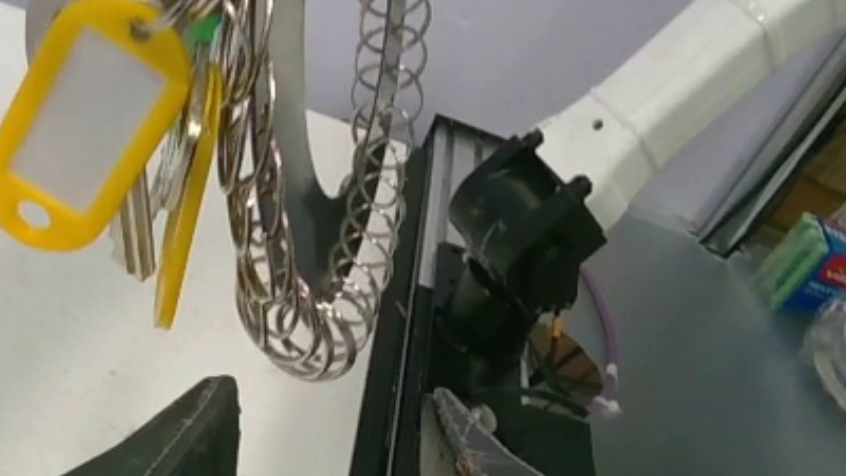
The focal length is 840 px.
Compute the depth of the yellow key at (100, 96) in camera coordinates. 124 millimetres.
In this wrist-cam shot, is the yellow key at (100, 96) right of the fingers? No.
